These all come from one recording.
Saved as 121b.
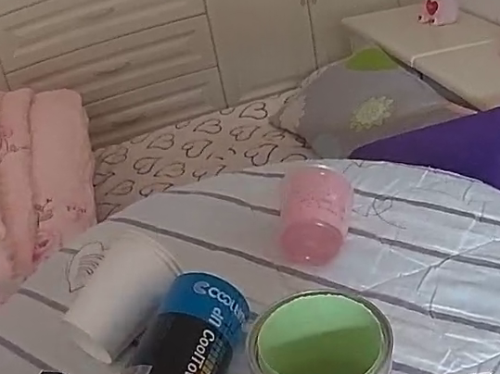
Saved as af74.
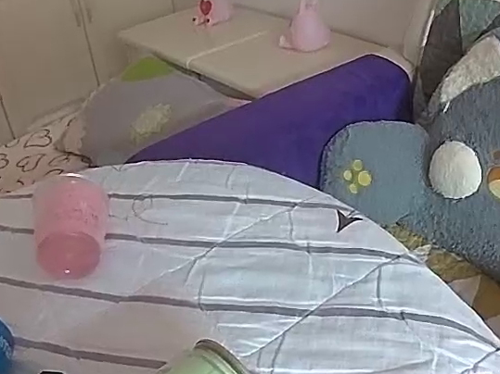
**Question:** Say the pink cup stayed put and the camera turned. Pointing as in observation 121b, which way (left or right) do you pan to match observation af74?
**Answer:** right

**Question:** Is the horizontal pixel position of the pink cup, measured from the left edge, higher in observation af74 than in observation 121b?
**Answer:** no

